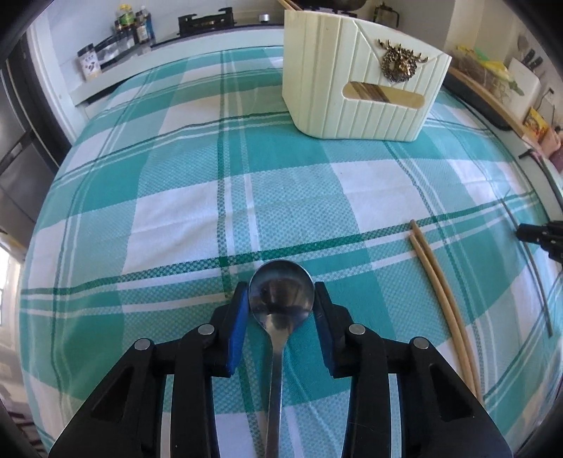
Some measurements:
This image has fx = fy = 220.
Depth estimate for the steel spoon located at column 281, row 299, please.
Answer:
The steel spoon located at column 281, row 299 appears at a camera distance of 10.3 cm.
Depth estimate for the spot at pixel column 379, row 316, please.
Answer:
The spot at pixel column 379, row 316 appears at a camera distance of 11.9 cm.
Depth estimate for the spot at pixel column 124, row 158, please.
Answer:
The spot at pixel column 124, row 158 appears at a camera distance of 18.8 cm.
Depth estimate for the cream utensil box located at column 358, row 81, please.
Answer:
The cream utensil box located at column 358, row 81 appears at a camera distance of 14.1 cm.
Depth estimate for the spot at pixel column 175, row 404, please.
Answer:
The spot at pixel column 175, row 404 appears at a camera distance of 4.0 cm.
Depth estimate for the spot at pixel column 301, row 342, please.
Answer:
The spot at pixel column 301, row 342 appears at a camera distance of 11.2 cm.
